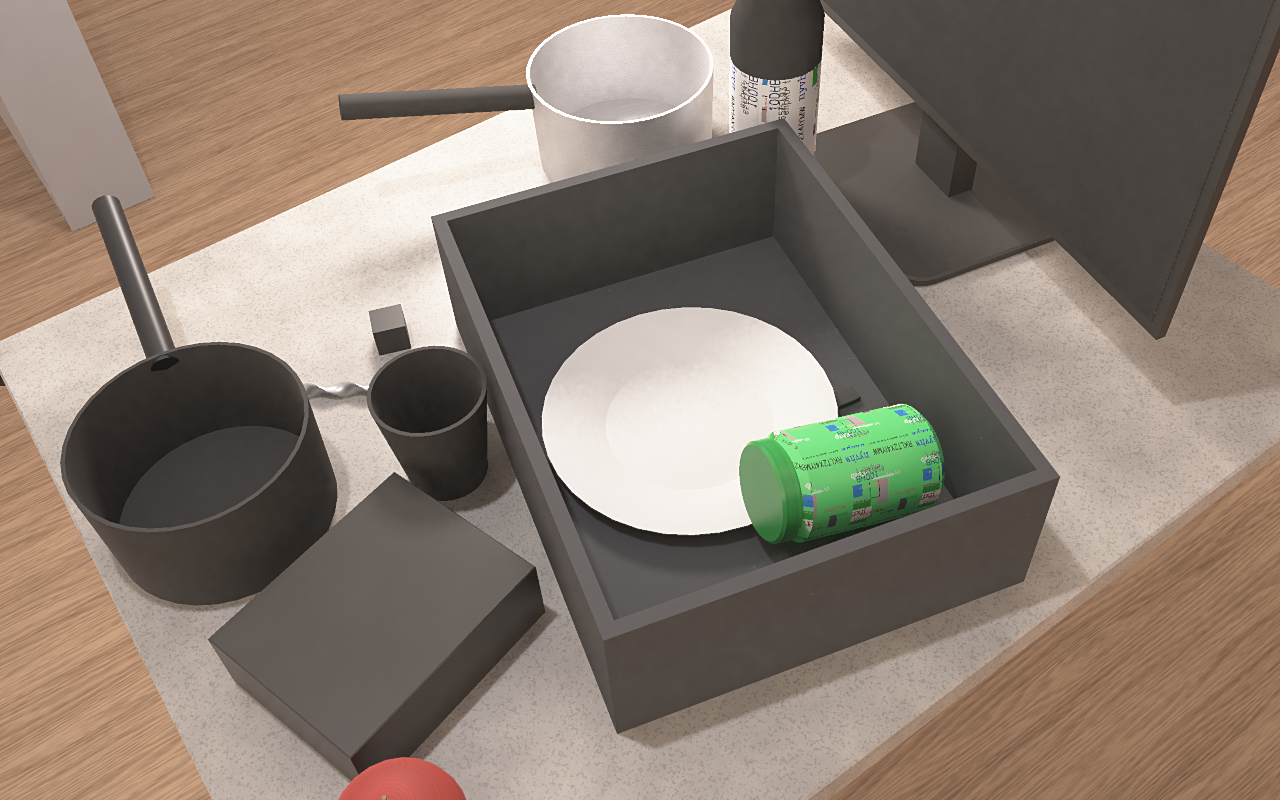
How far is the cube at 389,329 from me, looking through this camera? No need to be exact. Maybe 100 cm.
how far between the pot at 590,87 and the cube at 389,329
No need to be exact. Around 36 cm.
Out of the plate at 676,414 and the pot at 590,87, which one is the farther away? Looks like the pot.
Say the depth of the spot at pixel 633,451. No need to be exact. 93 cm or so.
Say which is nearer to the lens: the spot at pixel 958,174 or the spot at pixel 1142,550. The spot at pixel 1142,550 is closest.
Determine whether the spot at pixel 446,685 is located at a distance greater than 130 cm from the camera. No.
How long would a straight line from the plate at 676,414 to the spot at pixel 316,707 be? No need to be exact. It's about 35 cm.
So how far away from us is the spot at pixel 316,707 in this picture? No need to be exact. Around 74 cm.
